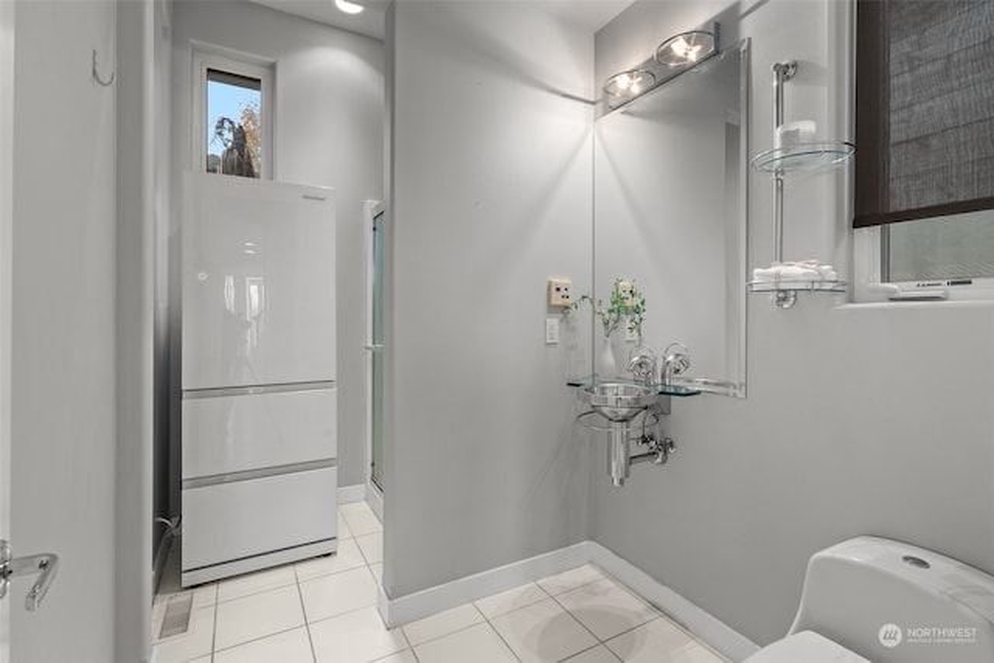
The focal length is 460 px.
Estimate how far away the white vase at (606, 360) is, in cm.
219.1
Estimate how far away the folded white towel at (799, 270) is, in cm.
139.7
